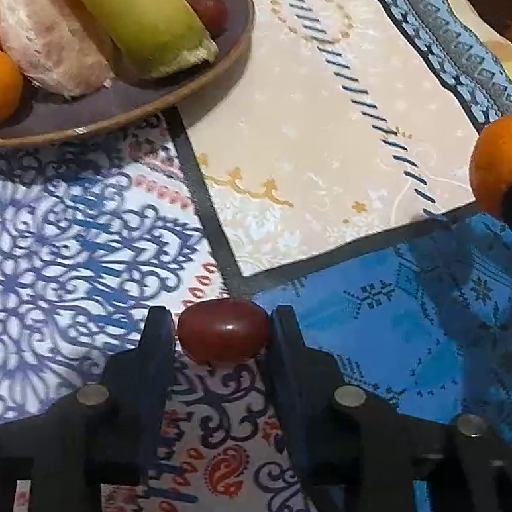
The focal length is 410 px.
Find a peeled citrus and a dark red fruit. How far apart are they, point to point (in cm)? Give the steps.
Peeled citrus: pixel (51, 20), depth ≈ 13.8 cm
Dark red fruit: pixel (223, 330), depth ≈ 11.4 cm
Offset across the image ≈ 13.0 cm
Depth offset = 13.8 − 11.4 = 2.4 cm
Distance = √(offset across the image² + depth offset²) = √(13.0² + 2.4²) = 13.2 cm
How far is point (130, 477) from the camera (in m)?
0.064
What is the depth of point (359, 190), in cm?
16.6
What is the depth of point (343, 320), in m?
0.135
